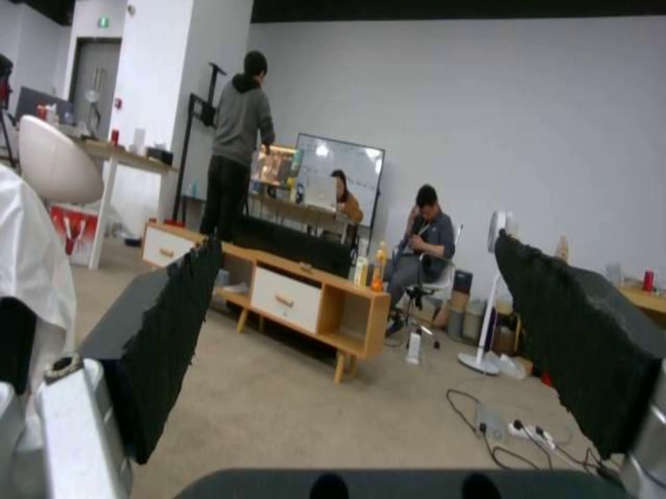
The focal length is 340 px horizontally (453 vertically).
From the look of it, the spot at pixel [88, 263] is 8.2 ft from the camera.
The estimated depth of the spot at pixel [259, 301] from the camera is 6.5 ft.
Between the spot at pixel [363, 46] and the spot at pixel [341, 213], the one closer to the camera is the spot at pixel [341, 213].
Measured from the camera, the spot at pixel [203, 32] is 13.6 ft away.
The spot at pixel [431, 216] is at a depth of 10.3 ft.
